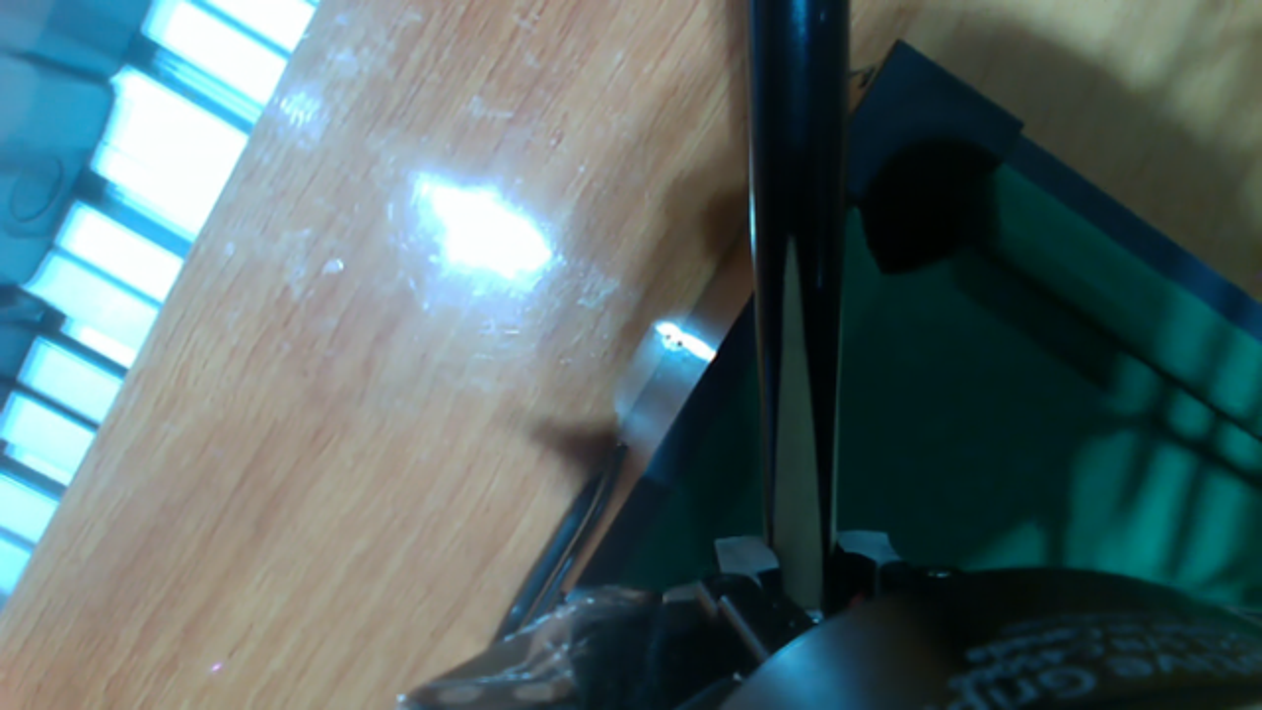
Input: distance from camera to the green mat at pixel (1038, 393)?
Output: 256 mm
